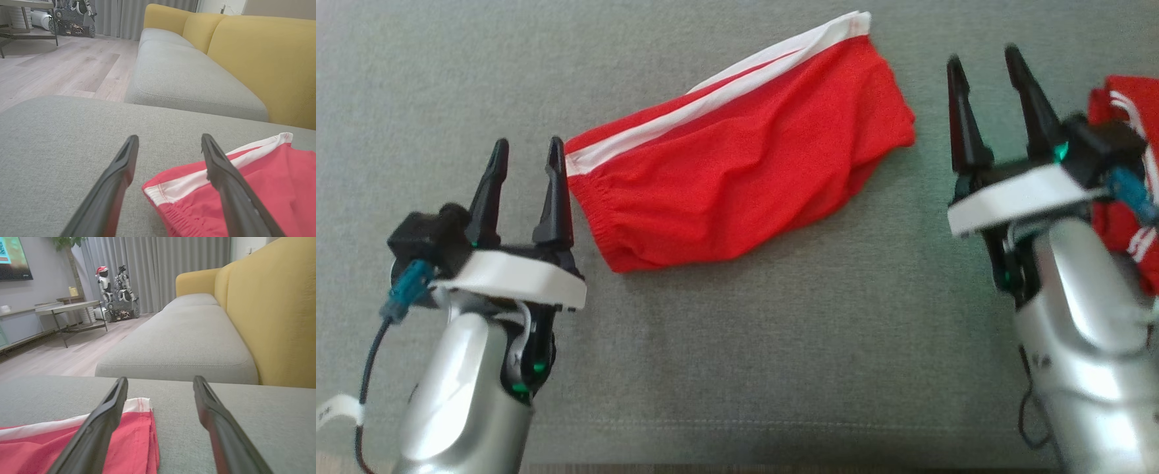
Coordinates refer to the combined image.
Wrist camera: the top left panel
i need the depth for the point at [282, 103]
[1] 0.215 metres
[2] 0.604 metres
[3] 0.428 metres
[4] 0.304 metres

2

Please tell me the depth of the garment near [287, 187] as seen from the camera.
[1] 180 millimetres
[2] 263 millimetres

1

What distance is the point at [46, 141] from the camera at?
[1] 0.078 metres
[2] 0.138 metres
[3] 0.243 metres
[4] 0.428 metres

3

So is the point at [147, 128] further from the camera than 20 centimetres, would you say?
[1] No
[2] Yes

2

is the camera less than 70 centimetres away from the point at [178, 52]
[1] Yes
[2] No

2

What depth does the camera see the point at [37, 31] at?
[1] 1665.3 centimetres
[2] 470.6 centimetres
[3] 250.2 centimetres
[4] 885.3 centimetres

3

